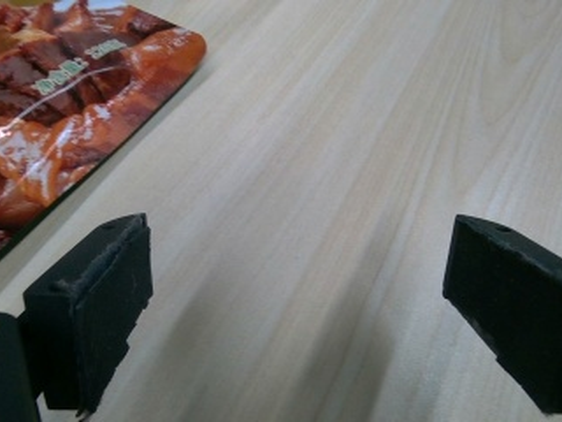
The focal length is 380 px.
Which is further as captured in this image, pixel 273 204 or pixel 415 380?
pixel 273 204

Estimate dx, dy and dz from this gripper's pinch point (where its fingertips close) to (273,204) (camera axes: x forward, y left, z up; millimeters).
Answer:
(26, 8, 10)

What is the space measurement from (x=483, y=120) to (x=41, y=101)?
0.589 feet

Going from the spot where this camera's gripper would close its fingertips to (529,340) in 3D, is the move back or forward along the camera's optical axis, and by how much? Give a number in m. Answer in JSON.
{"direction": "back", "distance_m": 0.040}

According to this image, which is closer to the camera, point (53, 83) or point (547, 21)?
point (53, 83)

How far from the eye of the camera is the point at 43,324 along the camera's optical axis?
61 mm

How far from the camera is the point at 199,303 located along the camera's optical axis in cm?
12.2

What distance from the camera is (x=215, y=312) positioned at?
12.1cm

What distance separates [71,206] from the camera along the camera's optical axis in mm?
132

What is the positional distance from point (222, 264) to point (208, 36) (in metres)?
0.111

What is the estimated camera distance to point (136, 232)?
0.086 m

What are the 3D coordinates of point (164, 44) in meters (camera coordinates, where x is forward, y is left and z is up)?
(0.162, 0.051, 0.072)

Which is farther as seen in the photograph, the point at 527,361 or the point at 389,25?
the point at 389,25

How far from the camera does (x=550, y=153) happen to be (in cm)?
16.2

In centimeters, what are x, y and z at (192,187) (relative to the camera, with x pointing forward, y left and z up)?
(14.0, 3.3, 0.9)

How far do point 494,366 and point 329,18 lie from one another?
163 mm

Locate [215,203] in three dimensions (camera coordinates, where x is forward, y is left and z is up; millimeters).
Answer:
(138, 24, 3)

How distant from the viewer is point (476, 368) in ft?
0.396

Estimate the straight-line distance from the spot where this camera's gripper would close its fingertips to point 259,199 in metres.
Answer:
0.032

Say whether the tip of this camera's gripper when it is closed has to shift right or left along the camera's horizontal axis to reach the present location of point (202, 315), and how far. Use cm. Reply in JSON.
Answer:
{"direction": "left", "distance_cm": 3.0}

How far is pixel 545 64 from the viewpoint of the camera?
18.6 cm

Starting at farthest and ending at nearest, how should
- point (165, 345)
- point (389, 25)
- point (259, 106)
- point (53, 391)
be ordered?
1. point (389, 25)
2. point (259, 106)
3. point (165, 345)
4. point (53, 391)

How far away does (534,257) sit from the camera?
75 mm

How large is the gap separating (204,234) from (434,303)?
3.19 inches

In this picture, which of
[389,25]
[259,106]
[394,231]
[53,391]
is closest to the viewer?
[53,391]

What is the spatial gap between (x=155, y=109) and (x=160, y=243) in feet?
0.193

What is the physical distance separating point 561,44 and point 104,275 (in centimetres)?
23.1
